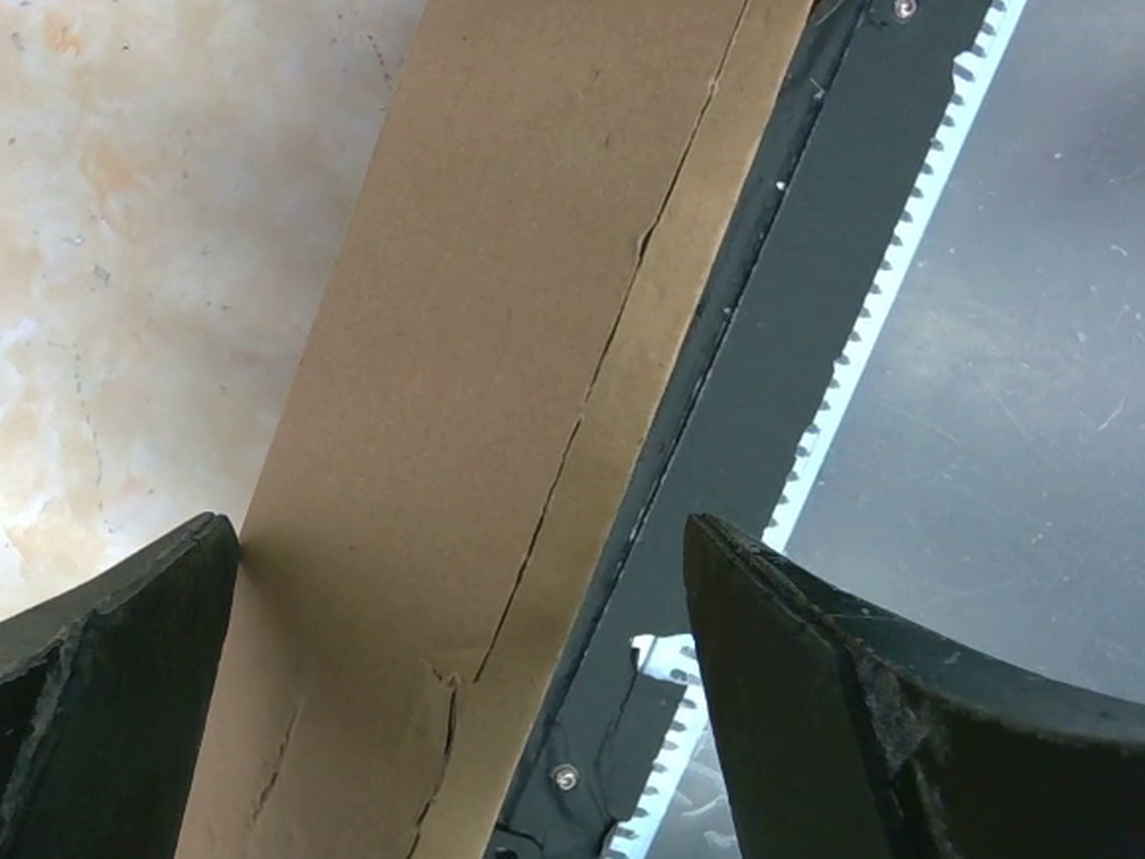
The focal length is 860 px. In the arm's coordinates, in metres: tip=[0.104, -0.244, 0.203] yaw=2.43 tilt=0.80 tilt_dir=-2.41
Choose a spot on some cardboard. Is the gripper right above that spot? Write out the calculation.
Cardboard: at (599, 62)
Where the gripper would land: (457, 539)
Gap right in the picture ≈ 0.017 m
Gap up in the picture ≈ 0.073 m
Picture right, in the arm's axes = (cos(yaw), sin(yaw)) = (cos(2.43), sin(2.43)) = (-0.757, 0.653)
Picture up, in the arm's axes = (-sin(yaw), cos(yaw)) = (-0.653, -0.757)
Move = gap right × picture right + gap up × picture up = 0.017 × (-0.757, 0.653) + 0.073 × (-0.653, -0.757) = (-0.061, -0.044) m
Goal = tip + move = (0.104, -0.244) + (-0.061, -0.044) = (0.043, -0.288) m
Distance to move = √((-0.061)² + (-0.044)²) = 0.075 m
Lined up (within 0.02 m)? 0.075 ≥ 0.02, so no
